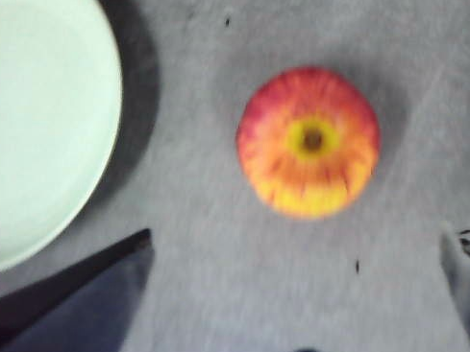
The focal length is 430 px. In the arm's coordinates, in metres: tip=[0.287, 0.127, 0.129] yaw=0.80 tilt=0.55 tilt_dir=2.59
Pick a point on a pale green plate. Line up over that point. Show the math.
Pale green plate: at (55, 84)
Where the gripper would land: (324, 236)
Error right in the picture: about -0.170 m
Error up in the picture: about 0.092 m
Picture right, in the arm's axes = (cos(yaw), sin(yaw)) = (cos(0.80), sin(0.80)) = (0.697, 0.717)
Picture up, in the arm's axes = (-sin(yaw), cos(yaw)) = (-0.717, 0.697)
Move = error right * picture right + error up * picture up = -0.170 * (0.697, 0.717) + 0.092 * (-0.717, 0.697) = (-0.184, -0.058) m
Goal = tip + move = (0.287, 0.127) + (-0.184, -0.058) = (0.103, 0.069) m
Distance to move = sqrt((-0.184)^2 + (-0.058)^2) = 0.193 m
Lined up to begin with (within 0.02 m)? 0.193 >= 0.02, so no
